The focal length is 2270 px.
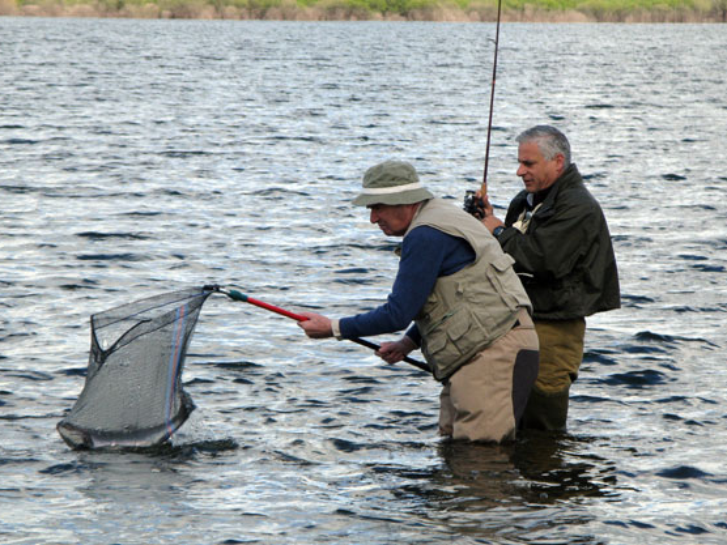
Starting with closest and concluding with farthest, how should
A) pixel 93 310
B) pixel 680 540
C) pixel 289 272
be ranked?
1. pixel 680 540
2. pixel 93 310
3. pixel 289 272

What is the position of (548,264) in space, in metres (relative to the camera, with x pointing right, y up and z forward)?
(1.13, 0.05, 13.88)

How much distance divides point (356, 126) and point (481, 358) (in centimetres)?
5251

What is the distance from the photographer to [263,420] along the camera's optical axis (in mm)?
17520

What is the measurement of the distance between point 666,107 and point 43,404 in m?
61.9

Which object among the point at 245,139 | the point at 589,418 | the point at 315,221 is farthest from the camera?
the point at 245,139

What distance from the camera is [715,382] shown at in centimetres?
1999

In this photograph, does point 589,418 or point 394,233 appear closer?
point 394,233

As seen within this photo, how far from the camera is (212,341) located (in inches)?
886

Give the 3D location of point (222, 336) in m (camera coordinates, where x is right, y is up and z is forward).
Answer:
(-1.42, -0.65, 22.94)

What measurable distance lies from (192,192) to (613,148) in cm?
1787

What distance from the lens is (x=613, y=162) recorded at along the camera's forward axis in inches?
2014

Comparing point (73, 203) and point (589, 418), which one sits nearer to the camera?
point (589, 418)

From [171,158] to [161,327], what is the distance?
1416 inches

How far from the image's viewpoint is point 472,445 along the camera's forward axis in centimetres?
1389

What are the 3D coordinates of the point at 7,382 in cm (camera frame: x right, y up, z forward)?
(-303, -93, 1929)

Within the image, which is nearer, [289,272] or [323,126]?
[289,272]

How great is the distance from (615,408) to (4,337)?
6.70 meters

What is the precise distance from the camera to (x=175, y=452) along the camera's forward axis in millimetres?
15457

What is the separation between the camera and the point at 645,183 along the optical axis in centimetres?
4485

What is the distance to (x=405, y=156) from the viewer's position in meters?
52.7

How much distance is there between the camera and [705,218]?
3697 cm

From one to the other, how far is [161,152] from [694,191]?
14.4 meters
